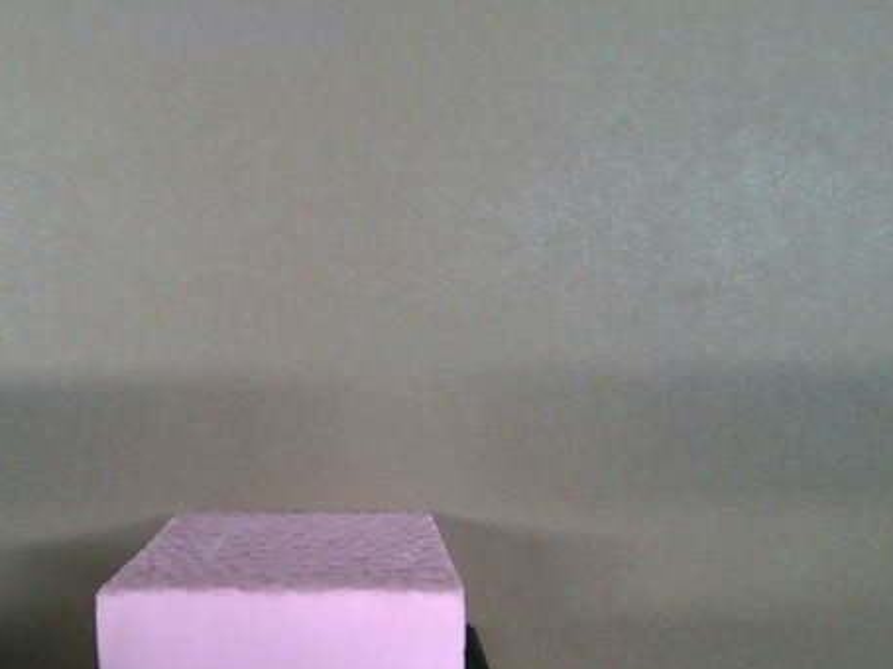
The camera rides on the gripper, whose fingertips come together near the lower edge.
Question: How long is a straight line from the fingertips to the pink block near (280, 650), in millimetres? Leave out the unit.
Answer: 47

